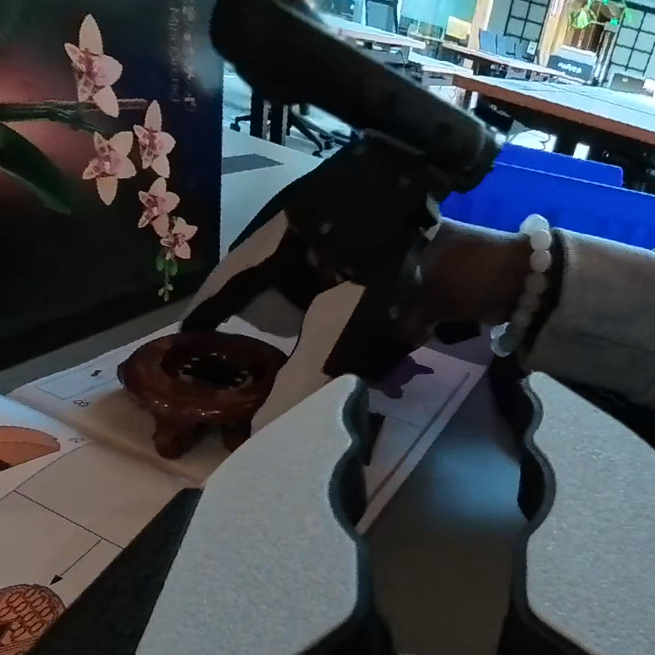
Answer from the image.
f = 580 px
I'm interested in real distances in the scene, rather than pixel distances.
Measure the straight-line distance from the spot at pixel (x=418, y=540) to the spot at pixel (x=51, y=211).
9.0 in

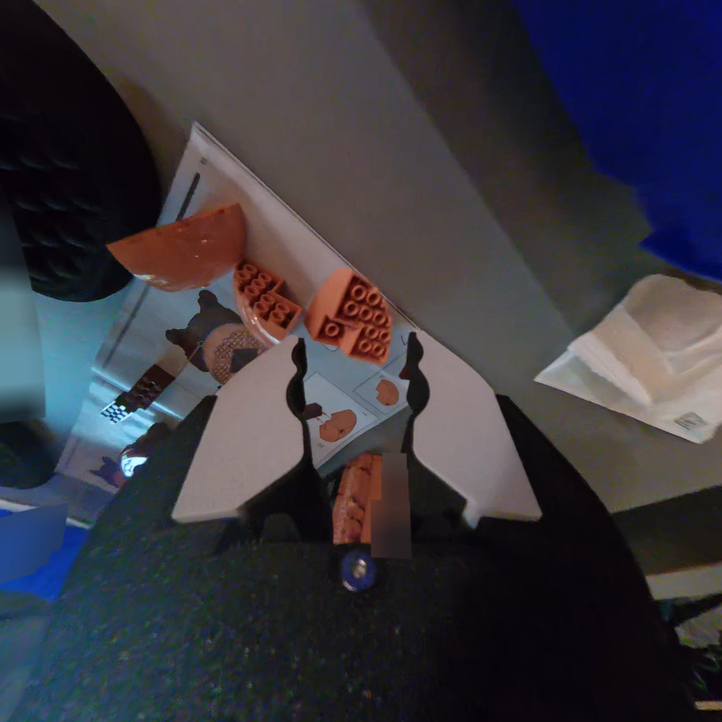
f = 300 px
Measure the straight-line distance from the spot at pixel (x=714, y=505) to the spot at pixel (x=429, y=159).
12.8 in

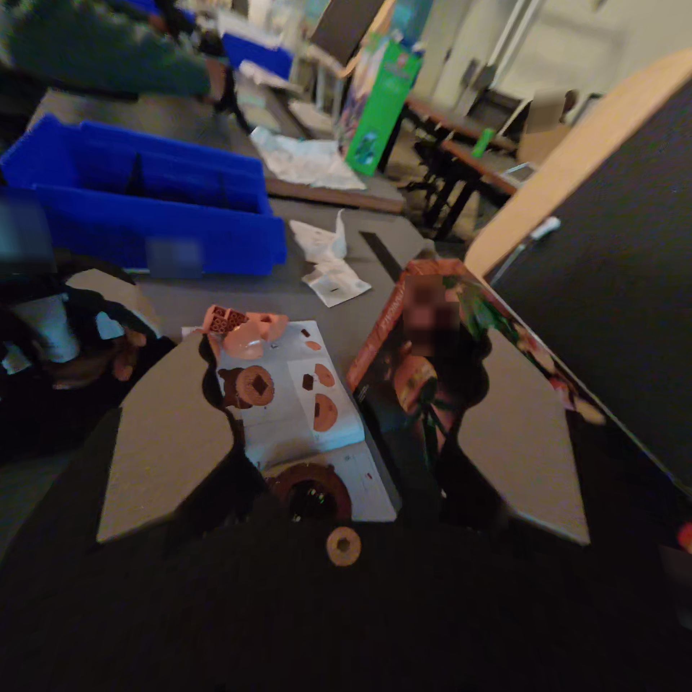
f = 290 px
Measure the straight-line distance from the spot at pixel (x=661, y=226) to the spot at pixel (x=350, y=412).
12.4 in

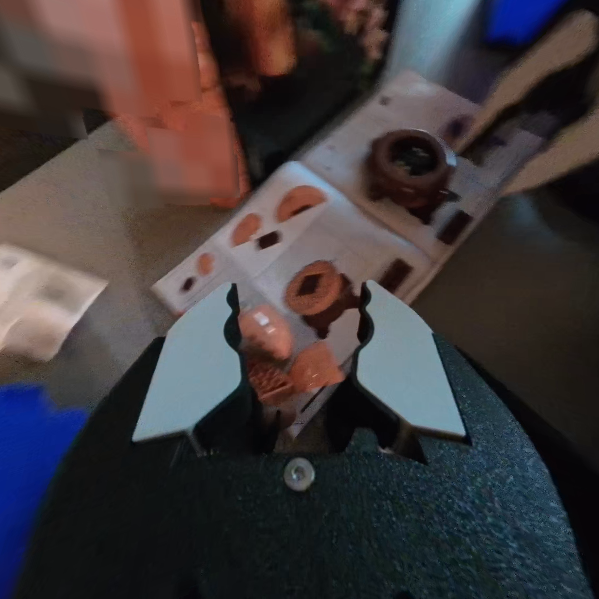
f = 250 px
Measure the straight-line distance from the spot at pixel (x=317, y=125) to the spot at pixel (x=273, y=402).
11.2 in

